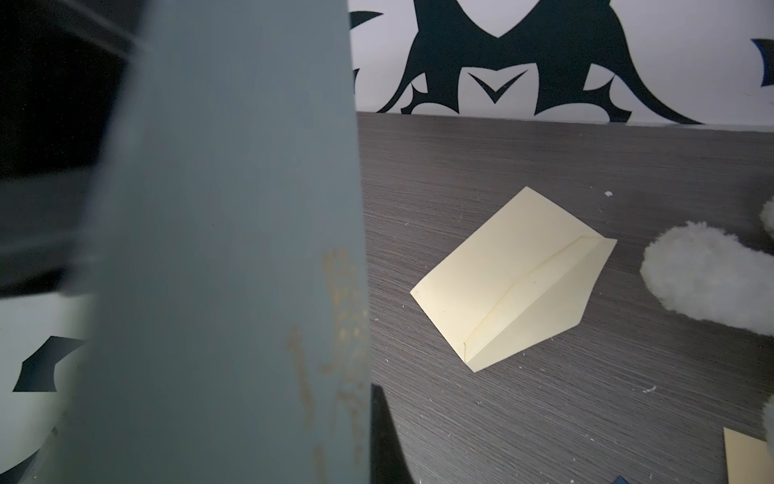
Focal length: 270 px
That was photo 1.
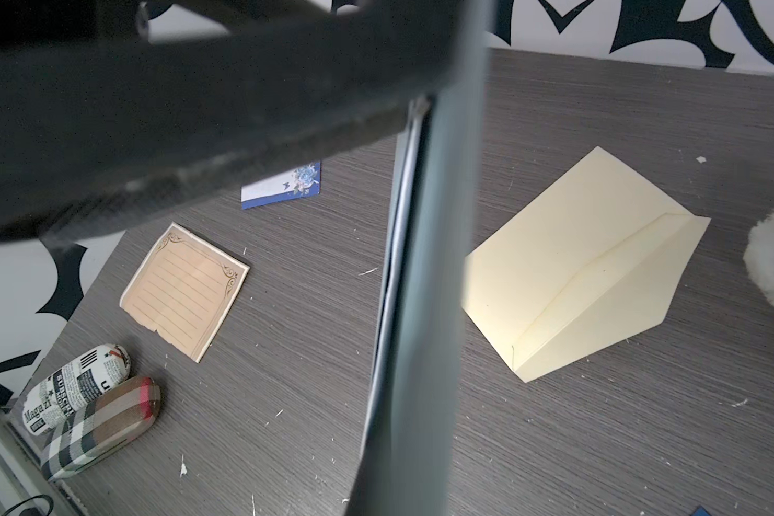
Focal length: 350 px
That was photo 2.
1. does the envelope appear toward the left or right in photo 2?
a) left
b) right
b
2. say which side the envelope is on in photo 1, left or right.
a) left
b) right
b
